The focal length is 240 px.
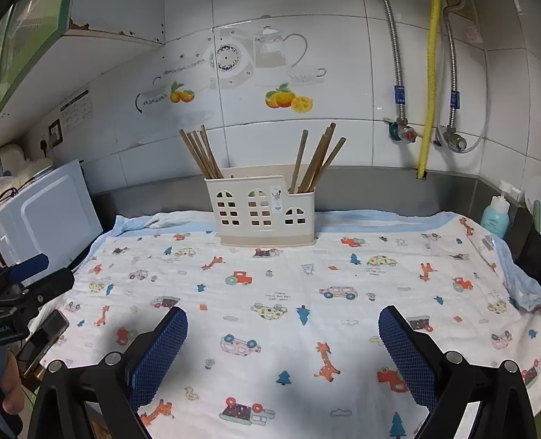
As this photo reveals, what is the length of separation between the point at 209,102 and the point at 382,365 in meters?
0.575

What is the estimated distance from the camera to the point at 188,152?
545mm

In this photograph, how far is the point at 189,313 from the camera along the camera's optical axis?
322 mm

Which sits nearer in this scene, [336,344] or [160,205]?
[336,344]

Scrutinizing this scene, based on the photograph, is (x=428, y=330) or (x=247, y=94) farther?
(x=247, y=94)

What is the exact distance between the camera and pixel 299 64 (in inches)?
16.62

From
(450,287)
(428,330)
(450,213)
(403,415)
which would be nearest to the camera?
(403,415)

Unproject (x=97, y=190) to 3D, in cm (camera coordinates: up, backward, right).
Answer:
(11.0, -62.8, -56.8)

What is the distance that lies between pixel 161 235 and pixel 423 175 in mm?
650

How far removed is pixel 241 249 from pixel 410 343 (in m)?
0.404

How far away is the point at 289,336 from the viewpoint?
10.82 inches

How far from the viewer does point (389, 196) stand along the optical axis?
50.6 centimetres

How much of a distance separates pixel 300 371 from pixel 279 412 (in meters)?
0.056

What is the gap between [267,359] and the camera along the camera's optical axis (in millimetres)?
246

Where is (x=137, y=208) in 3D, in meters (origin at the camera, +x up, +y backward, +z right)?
(0.039, -0.606, -0.380)

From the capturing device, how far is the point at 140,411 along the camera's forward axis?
179mm

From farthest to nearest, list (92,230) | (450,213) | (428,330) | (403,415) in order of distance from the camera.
(92,230) > (450,213) > (428,330) > (403,415)

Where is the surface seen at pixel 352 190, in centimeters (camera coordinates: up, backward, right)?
(6.7, -51.3, 18.4)

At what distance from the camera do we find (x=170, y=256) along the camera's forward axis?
0.461 m

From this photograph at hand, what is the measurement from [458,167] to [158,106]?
29.95 inches

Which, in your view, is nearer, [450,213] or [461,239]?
[461,239]

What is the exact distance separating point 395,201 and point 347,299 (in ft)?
1.018

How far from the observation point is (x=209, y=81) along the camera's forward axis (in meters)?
0.459
